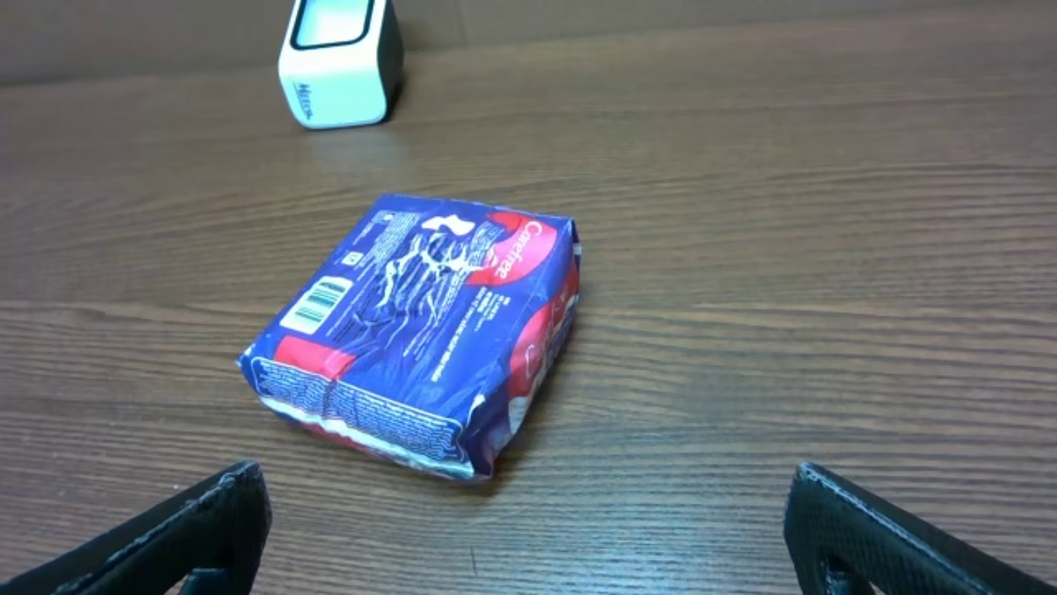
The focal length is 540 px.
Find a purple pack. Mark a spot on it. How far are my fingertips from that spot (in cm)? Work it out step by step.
Where the fingertips would meet: at (522, 492), depth ≈ 9.5 cm
Purple pack: at (402, 357), depth ≈ 21.6 cm
Ahead = object depth - fingertip depth = 21.6 - 9.5 = 12.1 cm
Right of the fingertips ≈ -4.9 cm
Down from the fingertips ≈ -1.0 cm
Distance = √(ahead² + right² + down²) = √(12.1² + (-4.9)² + (-1.0)²) = 13.1 cm
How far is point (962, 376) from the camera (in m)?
0.240
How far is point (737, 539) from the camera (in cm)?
20.6
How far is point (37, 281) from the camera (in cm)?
38.3
